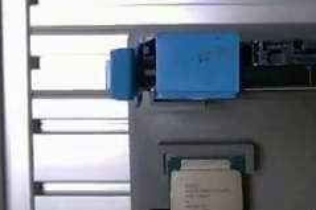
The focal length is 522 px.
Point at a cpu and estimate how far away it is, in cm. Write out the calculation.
Location: (205, 199)
Opposite edges: (169, 199), (243, 199)
Apparent size = 243 - 169 = 74 px
Actual size ≈ 4.3 cm
Distance = focal length × actual size / apparent size = 522 × 4.3 / 74 = 30.3 cm
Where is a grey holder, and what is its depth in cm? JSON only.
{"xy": [305, 149], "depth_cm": 31.3}
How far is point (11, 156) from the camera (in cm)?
32.5
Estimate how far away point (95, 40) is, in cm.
31.9
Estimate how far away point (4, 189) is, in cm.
32.9
